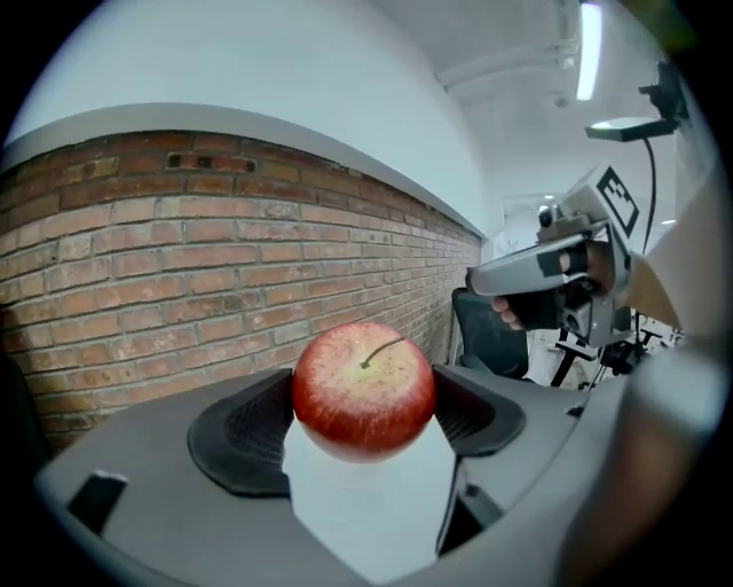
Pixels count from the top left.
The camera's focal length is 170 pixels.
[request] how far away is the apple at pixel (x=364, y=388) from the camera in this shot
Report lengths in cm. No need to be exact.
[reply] 6 centimeters
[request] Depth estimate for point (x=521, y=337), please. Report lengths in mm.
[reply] 776 millimeters
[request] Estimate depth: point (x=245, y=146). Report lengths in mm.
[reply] 310 millimeters
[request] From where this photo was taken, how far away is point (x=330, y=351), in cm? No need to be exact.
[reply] 7 centimeters
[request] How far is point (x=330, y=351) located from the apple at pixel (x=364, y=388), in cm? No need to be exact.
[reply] 2 centimeters
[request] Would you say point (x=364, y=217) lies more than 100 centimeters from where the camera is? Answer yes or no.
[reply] no
